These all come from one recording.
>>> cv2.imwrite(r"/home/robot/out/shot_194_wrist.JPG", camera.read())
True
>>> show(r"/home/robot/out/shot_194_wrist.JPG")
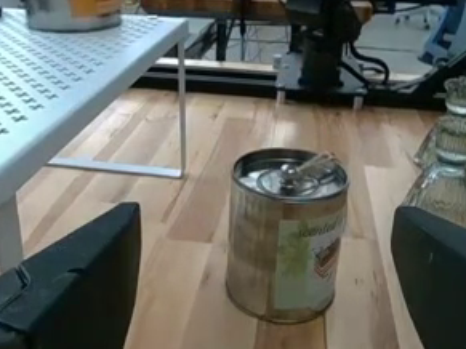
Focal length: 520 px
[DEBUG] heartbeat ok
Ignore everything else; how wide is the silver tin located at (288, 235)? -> 2.8 inches
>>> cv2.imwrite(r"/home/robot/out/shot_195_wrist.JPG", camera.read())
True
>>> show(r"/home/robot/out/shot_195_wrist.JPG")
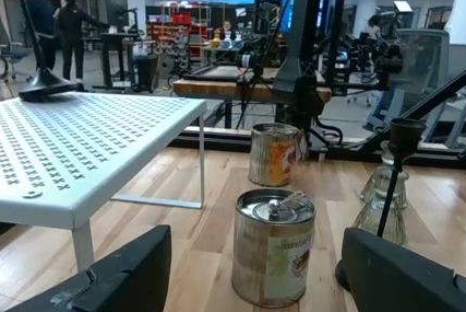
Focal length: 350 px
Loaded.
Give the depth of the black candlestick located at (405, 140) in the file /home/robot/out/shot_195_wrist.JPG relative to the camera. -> 12.2 inches
